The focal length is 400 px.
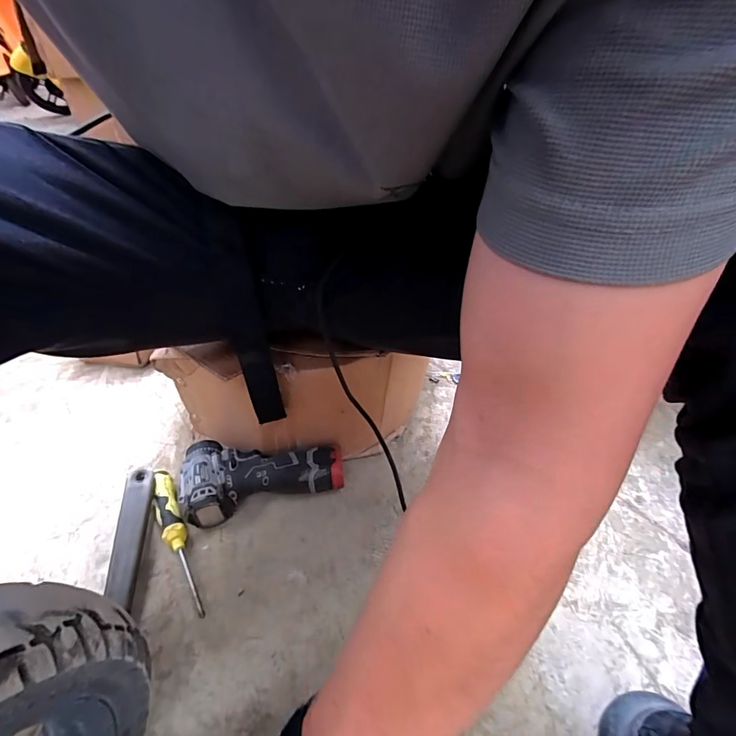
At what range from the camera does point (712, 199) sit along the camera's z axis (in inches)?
4.50

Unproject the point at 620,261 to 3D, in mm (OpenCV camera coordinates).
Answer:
(75, -32, 119)

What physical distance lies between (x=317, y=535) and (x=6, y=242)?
0.40 meters

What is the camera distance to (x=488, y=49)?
0.13 m

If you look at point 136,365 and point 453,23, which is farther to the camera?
point 136,365

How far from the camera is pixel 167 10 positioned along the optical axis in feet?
0.53

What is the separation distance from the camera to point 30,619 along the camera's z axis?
0.17 metres

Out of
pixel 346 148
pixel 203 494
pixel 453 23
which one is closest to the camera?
pixel 453 23

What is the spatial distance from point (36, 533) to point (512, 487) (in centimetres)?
59.5

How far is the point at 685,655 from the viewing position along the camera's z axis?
386 millimetres

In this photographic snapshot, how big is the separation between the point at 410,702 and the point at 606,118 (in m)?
0.22

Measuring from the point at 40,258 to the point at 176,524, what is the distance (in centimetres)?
33.7

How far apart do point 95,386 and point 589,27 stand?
0.81 meters

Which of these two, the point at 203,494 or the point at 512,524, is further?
the point at 203,494

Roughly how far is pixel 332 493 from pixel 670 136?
49.1 cm

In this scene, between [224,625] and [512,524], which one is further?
[224,625]

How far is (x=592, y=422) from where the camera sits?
136mm

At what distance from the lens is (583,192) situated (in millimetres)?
118

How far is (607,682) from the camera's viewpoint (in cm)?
36.9

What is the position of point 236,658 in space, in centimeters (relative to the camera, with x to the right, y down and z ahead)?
(-12.9, 28.5, 39.2)

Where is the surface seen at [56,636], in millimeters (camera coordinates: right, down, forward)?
(-135, 116, 173)

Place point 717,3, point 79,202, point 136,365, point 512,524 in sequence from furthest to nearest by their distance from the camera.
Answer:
1. point 136,365
2. point 79,202
3. point 512,524
4. point 717,3

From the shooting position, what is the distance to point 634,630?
40.0cm
